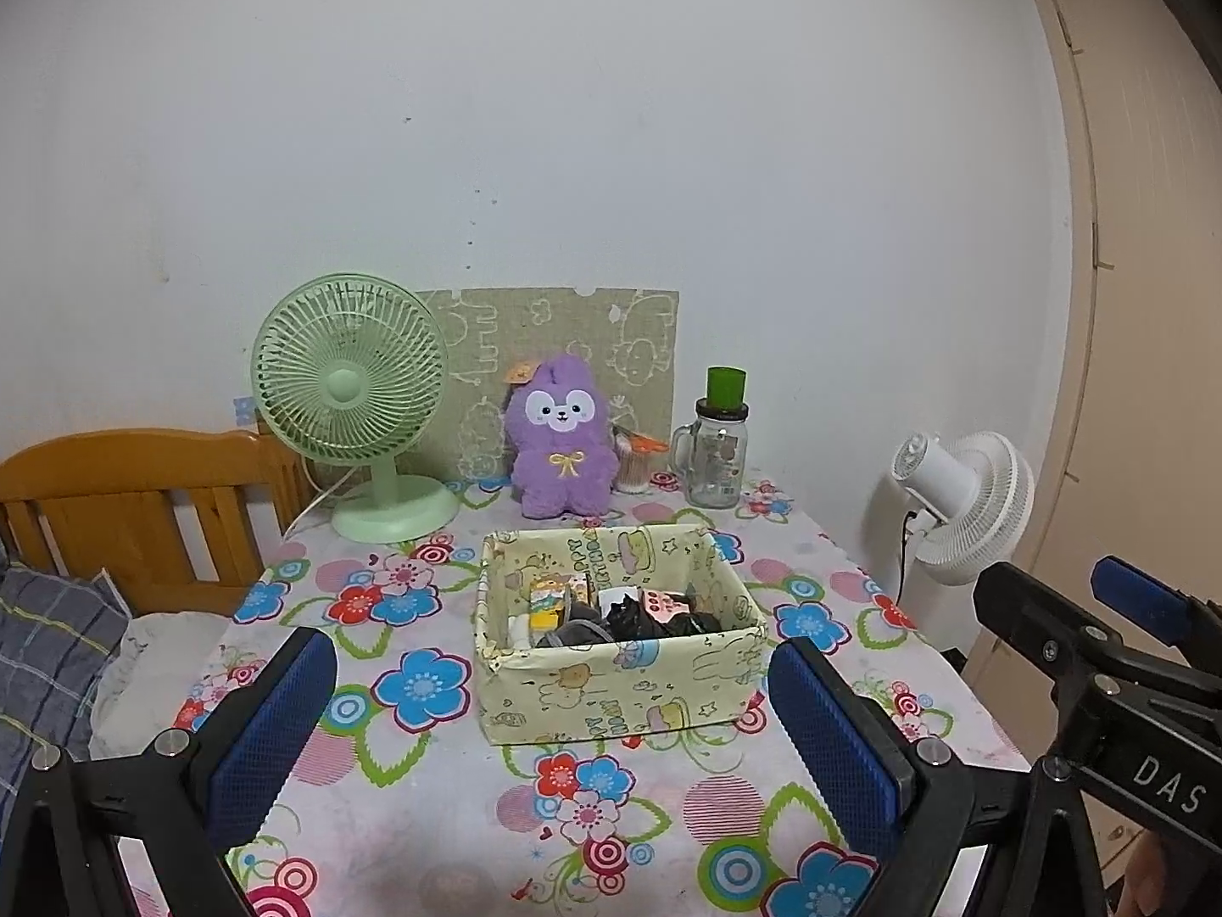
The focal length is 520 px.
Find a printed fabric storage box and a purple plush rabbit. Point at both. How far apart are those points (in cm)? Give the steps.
Printed fabric storage box: at (536, 696), depth: about 32.3 cm
Purple plush rabbit: at (555, 413), depth: about 68.7 cm
Gap across the image: about 23.2 cm
Depth gap = 68.7 - 32.3 = 36.4 cm
Straight-line distance = sqrt(gap across the image^2 + depth gap^2) = sqrt(23.2^2 + 36.4^2) = 43.2 cm
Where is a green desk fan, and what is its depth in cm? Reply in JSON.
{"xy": [348, 355], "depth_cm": 49.3}
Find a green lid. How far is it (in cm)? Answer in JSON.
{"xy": [724, 394], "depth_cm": 65.4}
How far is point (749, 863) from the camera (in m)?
0.249
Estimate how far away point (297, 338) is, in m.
0.481
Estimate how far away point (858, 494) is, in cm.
90.3
